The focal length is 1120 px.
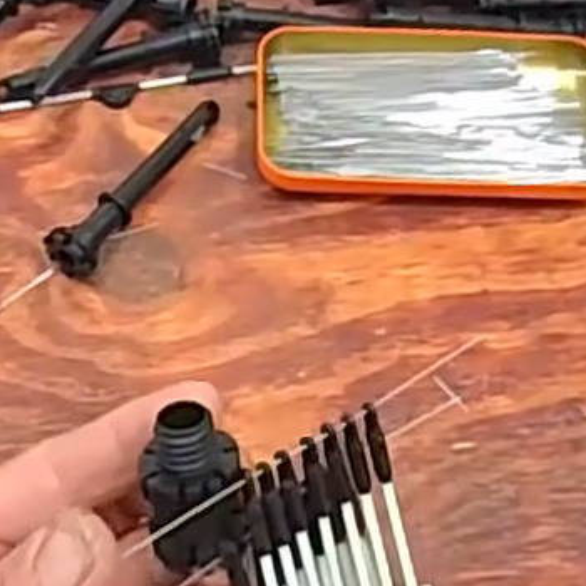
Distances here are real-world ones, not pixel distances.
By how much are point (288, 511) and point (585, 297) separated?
0.207 meters

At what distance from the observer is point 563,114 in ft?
1.515

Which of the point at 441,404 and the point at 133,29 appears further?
the point at 133,29

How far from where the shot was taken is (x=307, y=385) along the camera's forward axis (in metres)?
0.406

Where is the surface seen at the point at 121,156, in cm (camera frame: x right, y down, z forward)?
(-6.9, -5.5, 44.7)

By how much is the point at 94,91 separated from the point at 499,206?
0.172 m

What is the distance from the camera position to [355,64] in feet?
1.536

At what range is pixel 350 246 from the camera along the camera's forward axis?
43.6 centimetres

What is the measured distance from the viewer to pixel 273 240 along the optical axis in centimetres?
43.4

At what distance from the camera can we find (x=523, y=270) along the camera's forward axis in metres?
0.440

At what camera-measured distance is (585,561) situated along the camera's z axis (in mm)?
387

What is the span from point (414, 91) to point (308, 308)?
0.359 ft

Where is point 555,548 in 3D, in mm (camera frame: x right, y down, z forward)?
(85, 82, 387)

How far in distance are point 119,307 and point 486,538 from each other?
14.9 centimetres

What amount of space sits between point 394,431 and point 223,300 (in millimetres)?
77

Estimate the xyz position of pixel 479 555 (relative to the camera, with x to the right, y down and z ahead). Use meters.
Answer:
(0.060, 0.084, 0.383)

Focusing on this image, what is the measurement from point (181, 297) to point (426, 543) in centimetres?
12.1

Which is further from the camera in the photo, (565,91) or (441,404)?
(565,91)

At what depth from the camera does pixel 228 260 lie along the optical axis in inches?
16.83

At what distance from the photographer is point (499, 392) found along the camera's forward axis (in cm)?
41.2
